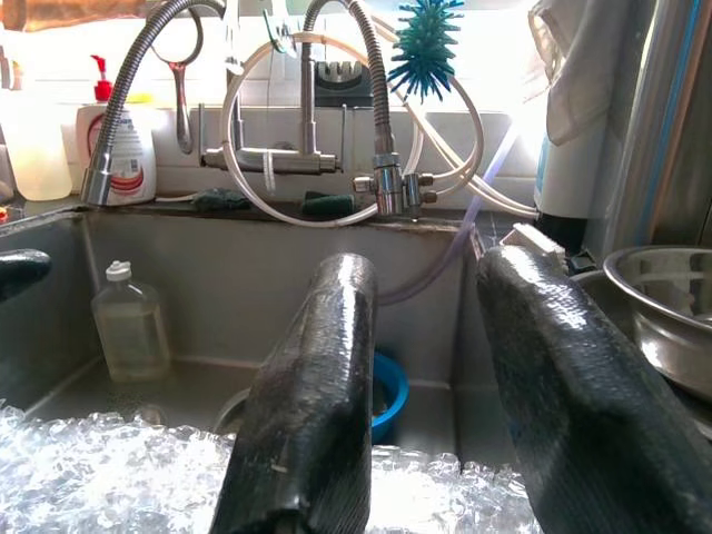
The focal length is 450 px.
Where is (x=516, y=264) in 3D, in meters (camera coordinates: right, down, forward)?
(0.031, 0.001, 0.085)

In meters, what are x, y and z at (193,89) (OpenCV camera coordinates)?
(-0.219, -0.230, 0.593)

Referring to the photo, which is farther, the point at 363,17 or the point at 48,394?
the point at 48,394

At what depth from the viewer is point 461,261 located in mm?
509

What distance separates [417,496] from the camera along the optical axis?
0.13 metres

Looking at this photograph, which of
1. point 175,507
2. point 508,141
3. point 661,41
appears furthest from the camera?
point 508,141

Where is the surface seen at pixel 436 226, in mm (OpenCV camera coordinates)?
(98, -38, 522)

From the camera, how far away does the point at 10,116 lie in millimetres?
588

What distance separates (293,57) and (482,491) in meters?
0.51

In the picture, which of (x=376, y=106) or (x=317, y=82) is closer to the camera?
(x=376, y=106)

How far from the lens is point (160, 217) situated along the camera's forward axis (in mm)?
571

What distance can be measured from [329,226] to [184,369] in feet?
0.98

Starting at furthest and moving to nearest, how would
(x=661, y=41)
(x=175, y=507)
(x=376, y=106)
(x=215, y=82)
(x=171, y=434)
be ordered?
(x=215, y=82) → (x=376, y=106) → (x=661, y=41) → (x=171, y=434) → (x=175, y=507)

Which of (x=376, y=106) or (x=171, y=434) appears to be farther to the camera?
(x=376, y=106)

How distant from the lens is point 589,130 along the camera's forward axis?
37.2 cm

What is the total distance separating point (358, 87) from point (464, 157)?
158mm

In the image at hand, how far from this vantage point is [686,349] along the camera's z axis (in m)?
0.19

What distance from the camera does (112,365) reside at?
1.902 ft

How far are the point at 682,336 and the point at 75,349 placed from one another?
2.173ft

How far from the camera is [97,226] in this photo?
59.0 cm

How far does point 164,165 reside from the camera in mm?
619

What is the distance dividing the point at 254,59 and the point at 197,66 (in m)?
0.12

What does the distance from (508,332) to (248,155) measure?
51.2 cm
